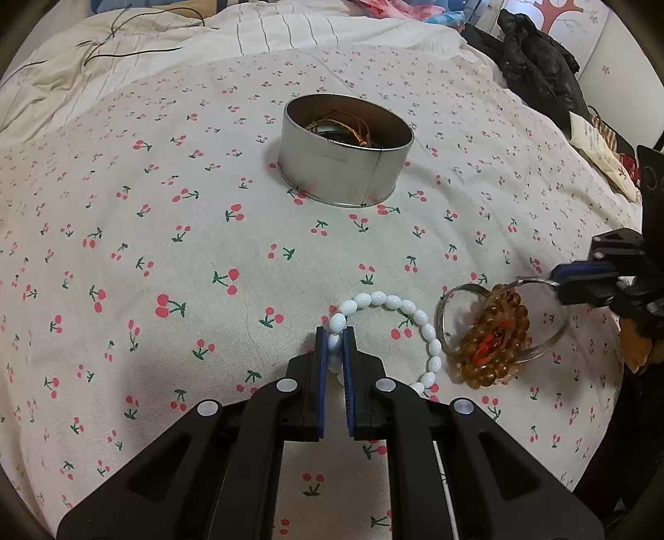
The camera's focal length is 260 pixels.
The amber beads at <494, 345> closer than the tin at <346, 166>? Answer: yes
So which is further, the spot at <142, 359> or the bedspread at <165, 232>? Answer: the bedspread at <165, 232>
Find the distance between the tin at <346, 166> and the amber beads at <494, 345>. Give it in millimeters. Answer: approx. 139mm
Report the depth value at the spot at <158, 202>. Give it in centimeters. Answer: approx. 14.3cm
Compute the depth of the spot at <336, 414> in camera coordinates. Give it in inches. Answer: approx. 4.3in
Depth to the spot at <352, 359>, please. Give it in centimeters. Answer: approx. 9.6cm
